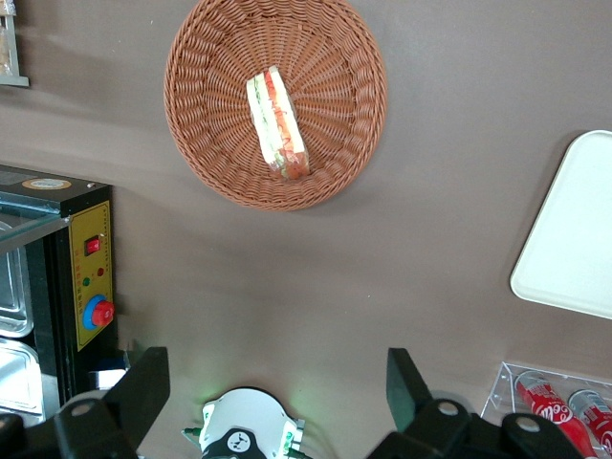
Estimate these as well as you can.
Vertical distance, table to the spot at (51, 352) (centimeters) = 14.4
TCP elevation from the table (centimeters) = 42.6
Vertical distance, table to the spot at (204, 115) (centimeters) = 1.8
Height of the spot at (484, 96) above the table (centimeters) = 0.0
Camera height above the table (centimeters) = 56.0
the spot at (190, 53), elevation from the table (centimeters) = 4.2
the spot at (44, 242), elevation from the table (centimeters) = 14.4
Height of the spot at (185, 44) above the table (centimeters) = 5.3
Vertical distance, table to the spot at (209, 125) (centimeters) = 1.6
